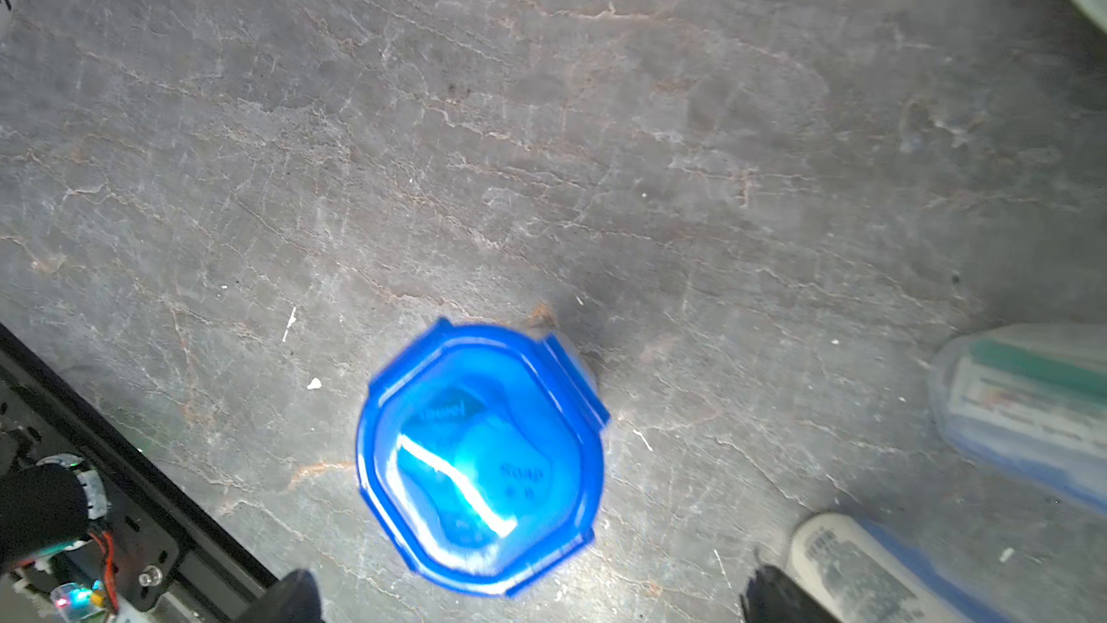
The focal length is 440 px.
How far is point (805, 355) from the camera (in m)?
0.261
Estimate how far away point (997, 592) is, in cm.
25.0
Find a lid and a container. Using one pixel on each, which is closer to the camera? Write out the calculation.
Lid: at (483, 418), depth ≈ 14.6 cm
Container: at (1054, 401), depth ≈ 17.6 cm
Comparison: 14.6 < 17.6
Closer: lid
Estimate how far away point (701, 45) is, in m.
0.261
